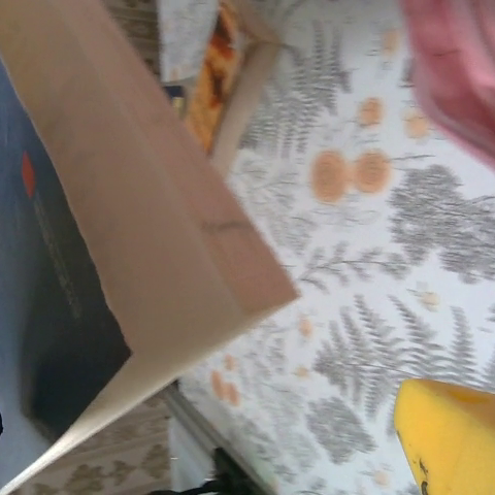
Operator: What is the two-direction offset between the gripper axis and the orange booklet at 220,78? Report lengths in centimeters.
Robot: right 3.1 centimeters, up 5.4 centimeters
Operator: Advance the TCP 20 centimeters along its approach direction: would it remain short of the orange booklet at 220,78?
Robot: yes
